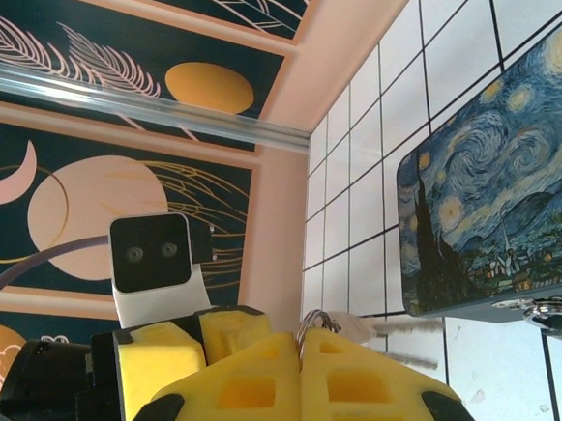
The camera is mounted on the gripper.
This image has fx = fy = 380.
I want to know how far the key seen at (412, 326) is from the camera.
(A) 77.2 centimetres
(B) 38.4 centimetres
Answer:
B
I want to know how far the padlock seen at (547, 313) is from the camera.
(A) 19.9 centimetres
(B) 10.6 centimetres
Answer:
A
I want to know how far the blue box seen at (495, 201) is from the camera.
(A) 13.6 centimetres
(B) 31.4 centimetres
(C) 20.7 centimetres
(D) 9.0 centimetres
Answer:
C
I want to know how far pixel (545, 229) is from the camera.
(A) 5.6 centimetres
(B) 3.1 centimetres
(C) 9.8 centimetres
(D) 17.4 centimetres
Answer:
D
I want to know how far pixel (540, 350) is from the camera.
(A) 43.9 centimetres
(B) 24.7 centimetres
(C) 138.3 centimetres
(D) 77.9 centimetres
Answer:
B
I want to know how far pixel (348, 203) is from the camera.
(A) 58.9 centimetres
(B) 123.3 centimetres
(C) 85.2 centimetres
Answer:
A
